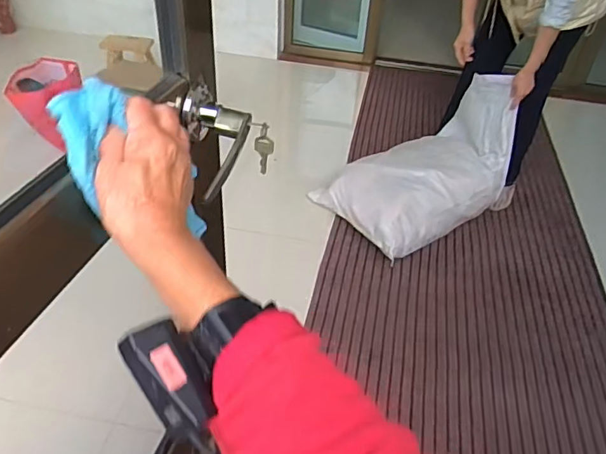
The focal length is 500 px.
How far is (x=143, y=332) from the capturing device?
0.31 metres

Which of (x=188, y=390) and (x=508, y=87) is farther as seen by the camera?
(x=508, y=87)

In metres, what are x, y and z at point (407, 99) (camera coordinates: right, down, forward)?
(0.563, -0.683, 2.691)

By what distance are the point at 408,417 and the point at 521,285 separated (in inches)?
27.74

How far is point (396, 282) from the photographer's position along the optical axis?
5.810 feet

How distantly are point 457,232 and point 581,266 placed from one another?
0.47 m

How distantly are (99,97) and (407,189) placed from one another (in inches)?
56.70

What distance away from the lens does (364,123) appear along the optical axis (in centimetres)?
270.0

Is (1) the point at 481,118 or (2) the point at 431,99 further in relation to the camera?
(2) the point at 431,99

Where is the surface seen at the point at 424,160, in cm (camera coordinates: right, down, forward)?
(45.5, -24.9, 187.9)

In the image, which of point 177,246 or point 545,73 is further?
point 545,73

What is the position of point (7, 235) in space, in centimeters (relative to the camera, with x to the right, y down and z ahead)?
(-20.0, 0.6, 34.2)

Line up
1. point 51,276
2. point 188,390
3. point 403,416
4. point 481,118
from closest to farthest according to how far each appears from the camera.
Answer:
point 188,390 → point 51,276 → point 403,416 → point 481,118

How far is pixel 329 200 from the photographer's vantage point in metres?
1.99

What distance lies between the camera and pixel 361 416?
30.0 cm

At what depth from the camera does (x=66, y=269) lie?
1.340 feet

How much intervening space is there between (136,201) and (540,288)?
1.77 meters

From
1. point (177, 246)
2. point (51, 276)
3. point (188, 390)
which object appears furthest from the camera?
point (51, 276)

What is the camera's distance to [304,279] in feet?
5.85

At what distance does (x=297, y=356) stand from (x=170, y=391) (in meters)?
0.08

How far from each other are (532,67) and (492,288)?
30.30 inches

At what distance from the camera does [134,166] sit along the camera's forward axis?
1.187 feet

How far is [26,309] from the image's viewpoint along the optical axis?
37.4 centimetres
